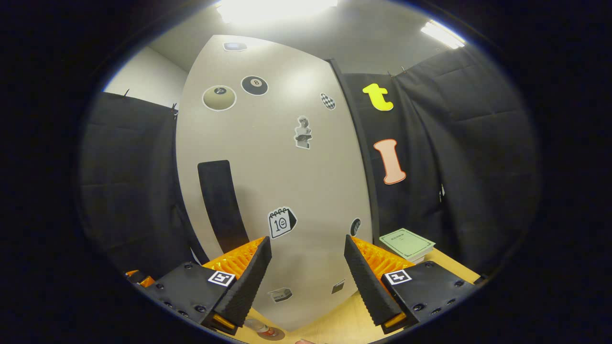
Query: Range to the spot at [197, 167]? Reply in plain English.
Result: From where the picture was taken, the spot at [197, 167] is about 0.132 metres away.
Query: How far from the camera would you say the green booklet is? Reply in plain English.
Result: From the viewpoint of this photo, the green booklet is 0.502 metres away.
